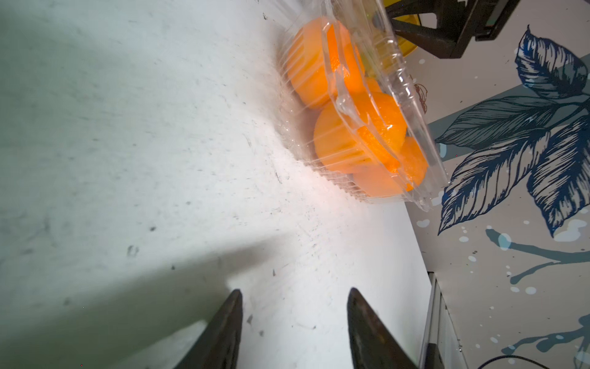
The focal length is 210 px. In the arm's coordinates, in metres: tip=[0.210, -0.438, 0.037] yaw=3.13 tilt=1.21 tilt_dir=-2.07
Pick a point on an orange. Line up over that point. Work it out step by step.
Orange: at (306, 64)
Going straight down, the gripper lands at: (258, 298)
Offset right in the image ≈ 0.004 m
Offset up in the image ≈ 0.156 m
Image right, in the arm's axes = (cos(yaw), sin(yaw)) = (cos(3.13), sin(3.13)) = (-1.000, 0.012)
Image up, in the arm's axes = (-sin(yaw), cos(yaw)) = (-0.012, -1.000)
Move = offset right * image right + offset up * image up = 0.004 * (-1.000, 0.012) + 0.156 * (-0.012, -1.000) = (-0.006, -0.156) m
New position = tip + move = (0.210, -0.438) + (-0.006, -0.156) = (0.204, -0.594) m
Length of the move = sqrt((-0.006)^2 + (-0.156)^2) = 0.156 m
Already lined up (within 0.02 m)? 0.156 >= 0.02, so no
